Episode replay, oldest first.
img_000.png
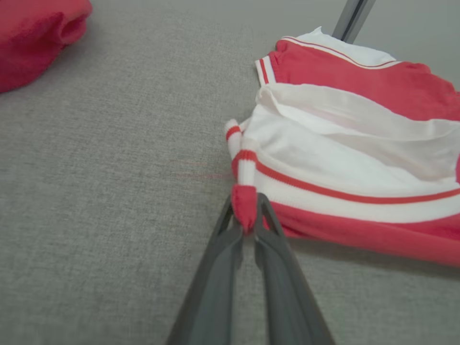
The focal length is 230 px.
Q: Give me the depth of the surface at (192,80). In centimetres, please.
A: Roughly 20 cm.
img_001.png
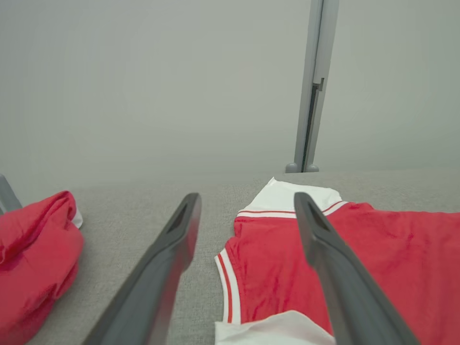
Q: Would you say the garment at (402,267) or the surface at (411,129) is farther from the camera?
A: The surface at (411,129) sits farther back.
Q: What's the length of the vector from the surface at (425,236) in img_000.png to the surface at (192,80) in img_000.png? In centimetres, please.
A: They're about 20 cm apart.
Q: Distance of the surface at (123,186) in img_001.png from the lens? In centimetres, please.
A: Looks like 45 cm.
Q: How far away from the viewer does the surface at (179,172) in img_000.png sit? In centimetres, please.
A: The camera is 14 cm from the surface at (179,172) in img_000.png.
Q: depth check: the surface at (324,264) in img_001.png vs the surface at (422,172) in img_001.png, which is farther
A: The surface at (422,172) in img_001.png is farther.
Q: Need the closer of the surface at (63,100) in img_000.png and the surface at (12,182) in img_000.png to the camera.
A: It's the surface at (12,182) in img_000.png.
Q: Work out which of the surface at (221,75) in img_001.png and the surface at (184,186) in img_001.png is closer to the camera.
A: The surface at (184,186) in img_001.png sits closer.
